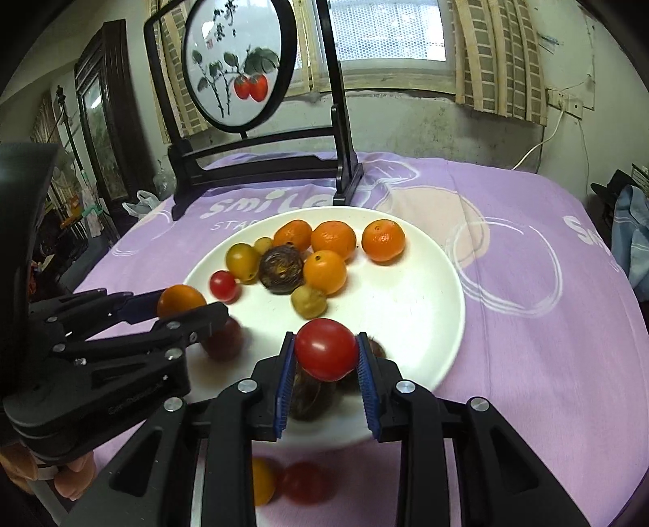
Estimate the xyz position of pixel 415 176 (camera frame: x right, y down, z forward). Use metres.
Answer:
(0.146, -0.164, 0.367)

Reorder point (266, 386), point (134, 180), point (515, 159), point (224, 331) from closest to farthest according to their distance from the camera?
1. point (266, 386)
2. point (224, 331)
3. point (515, 159)
4. point (134, 180)

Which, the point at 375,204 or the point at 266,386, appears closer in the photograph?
the point at 266,386

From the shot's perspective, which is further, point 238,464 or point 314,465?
point 314,465

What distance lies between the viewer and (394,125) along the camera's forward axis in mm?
800

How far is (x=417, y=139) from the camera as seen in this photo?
0.81 meters

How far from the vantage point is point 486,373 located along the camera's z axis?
15.1cm

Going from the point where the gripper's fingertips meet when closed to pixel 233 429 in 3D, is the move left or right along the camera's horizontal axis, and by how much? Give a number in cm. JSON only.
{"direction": "left", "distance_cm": 2.6}

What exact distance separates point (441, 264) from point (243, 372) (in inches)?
7.48

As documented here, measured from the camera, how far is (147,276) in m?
0.30

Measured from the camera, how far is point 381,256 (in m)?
0.23

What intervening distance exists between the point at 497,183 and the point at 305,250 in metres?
0.34

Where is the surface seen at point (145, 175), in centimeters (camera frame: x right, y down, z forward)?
(-112.0, -63.0, 116.0)

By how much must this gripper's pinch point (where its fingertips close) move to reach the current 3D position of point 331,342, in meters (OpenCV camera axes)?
(0.001, -0.008, -0.025)

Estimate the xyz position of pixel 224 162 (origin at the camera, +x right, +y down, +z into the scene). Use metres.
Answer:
(-0.261, -0.292, 0.554)

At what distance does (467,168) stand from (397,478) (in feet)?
1.51

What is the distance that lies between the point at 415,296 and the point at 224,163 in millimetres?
559

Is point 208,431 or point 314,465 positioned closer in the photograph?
point 208,431

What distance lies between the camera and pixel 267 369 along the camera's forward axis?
0.290ft

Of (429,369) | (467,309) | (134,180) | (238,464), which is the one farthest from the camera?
(134,180)

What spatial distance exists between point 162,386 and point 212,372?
11.2cm

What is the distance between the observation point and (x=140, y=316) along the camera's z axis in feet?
0.43

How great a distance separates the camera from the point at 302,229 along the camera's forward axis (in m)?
0.25

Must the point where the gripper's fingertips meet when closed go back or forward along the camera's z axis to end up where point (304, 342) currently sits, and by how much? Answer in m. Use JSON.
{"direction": "back", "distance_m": 0.023}

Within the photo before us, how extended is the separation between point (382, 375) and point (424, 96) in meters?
0.97

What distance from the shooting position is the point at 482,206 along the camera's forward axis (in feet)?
0.93

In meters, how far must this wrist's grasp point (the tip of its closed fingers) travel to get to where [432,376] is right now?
0.07
